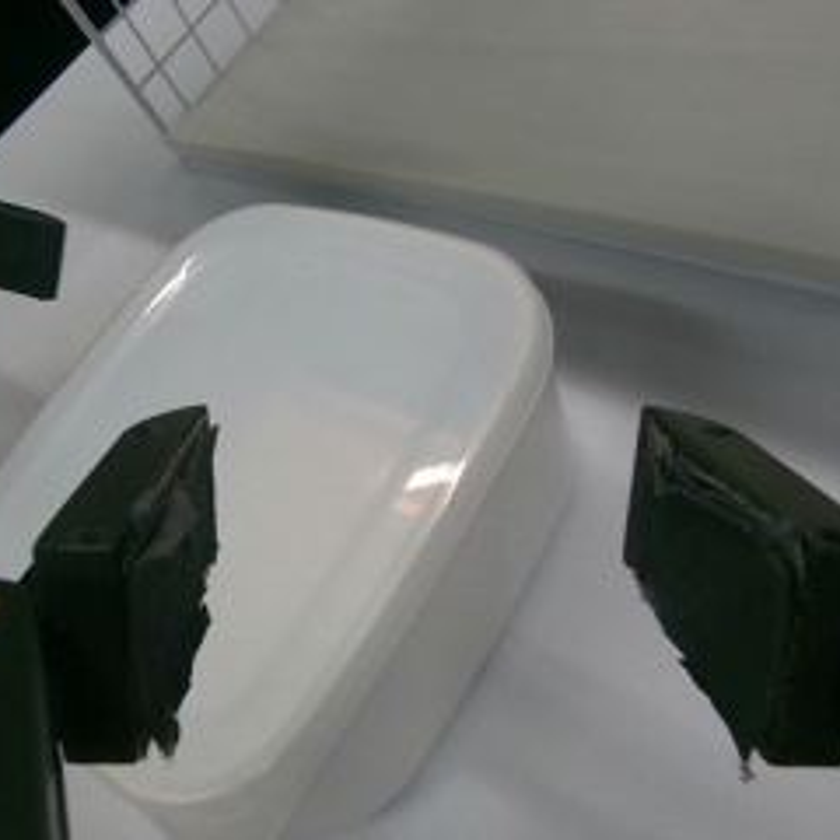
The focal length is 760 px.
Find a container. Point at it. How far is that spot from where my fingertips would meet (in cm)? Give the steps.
Where the fingertips would meet: pixel (419, 463), depth ≈ 11.2 cm
Container: pixel (351, 330), depth ≈ 16.2 cm
Forward = object depth - fingertip depth = 16.2 - 11.2 = 5.0 cm
Right of the fingertips ≈ -1.0 cm
Down from the fingertips ≈ -2.5 cm
Straight-line distance = sqrt(forward^2 + right^2 + down^2) = sqrt(5.0^2 + (-1.0)^2 + (-2.5)^2) = 5.7 cm
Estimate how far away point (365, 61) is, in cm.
30.7
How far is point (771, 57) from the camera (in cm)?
21.9
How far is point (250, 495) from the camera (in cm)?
15.1
